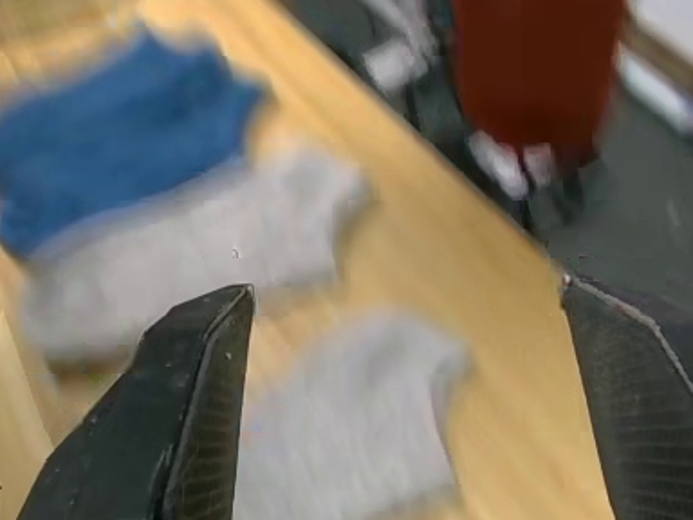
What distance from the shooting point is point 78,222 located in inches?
16.32

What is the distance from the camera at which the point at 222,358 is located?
0.082 metres

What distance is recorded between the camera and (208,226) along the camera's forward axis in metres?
0.400

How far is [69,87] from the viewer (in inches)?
19.33

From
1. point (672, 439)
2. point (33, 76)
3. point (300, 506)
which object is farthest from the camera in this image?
point (33, 76)

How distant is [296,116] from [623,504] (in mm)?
392

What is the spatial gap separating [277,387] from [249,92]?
20.7 centimetres

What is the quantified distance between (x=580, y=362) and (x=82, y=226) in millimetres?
365

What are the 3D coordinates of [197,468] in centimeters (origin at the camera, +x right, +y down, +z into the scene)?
(-1.5, 2.1, 7.1)

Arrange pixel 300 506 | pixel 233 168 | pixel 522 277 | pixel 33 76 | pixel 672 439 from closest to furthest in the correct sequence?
pixel 672 439
pixel 300 506
pixel 522 277
pixel 233 168
pixel 33 76

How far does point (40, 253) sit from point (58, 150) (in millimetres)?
84

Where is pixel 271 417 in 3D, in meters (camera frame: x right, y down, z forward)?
(-0.035, 0.073, 0.332)

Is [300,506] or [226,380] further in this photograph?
[300,506]

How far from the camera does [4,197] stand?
0.443 m

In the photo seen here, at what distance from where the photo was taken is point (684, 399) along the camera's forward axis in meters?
0.068

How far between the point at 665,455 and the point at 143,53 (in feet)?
1.618

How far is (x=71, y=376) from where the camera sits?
0.369 metres

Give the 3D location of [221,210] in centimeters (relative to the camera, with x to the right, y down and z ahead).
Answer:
(-7.2, -2.8, 40.6)

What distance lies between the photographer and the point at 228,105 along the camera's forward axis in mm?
453

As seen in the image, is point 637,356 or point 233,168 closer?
point 637,356

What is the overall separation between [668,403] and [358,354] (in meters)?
0.276

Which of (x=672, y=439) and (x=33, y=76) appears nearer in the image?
(x=672, y=439)

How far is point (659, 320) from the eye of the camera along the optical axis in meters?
0.077
